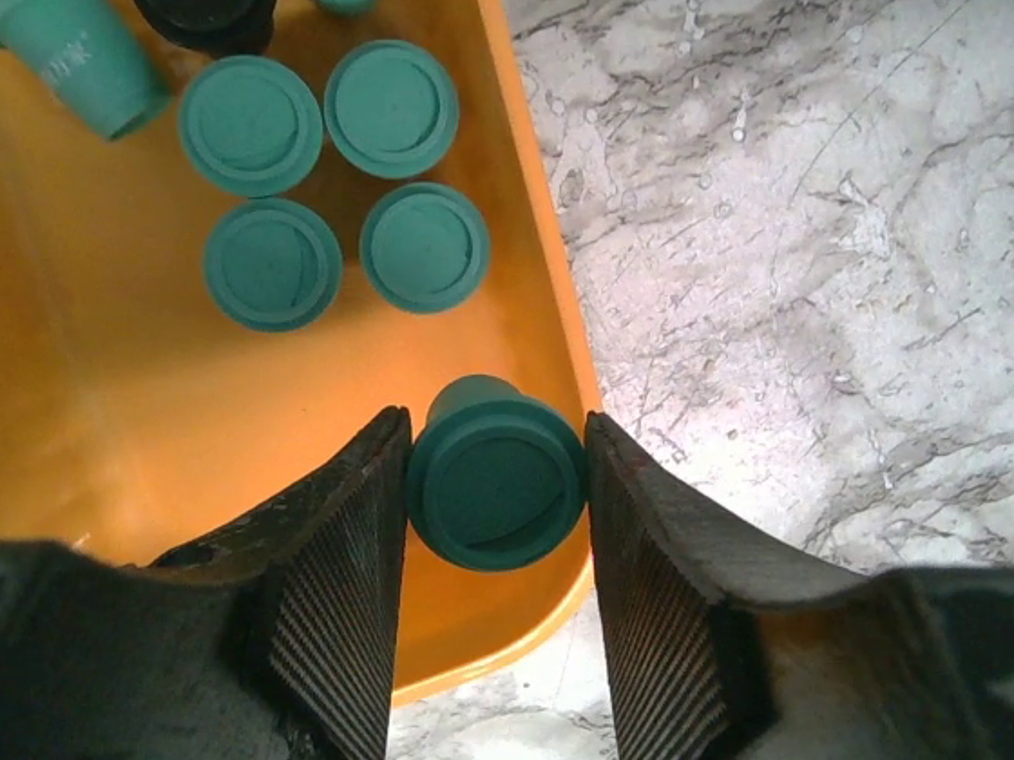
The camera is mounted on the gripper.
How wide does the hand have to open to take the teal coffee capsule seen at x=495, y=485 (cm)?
Just about 3.4cm.
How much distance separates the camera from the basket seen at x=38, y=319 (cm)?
That's 21.4cm.
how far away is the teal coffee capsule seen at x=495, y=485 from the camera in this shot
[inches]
Roughly 5.1in.
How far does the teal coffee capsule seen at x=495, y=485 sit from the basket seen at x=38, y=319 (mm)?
~167mm
